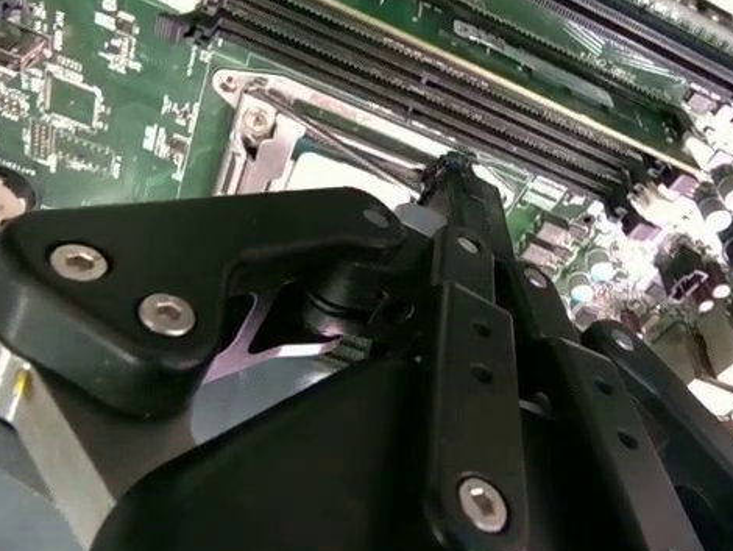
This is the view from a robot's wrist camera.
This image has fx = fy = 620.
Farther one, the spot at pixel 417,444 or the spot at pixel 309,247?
spot at pixel 309,247
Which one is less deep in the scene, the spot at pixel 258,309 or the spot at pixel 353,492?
spot at pixel 353,492
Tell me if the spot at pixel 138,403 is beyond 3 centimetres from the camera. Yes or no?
Yes
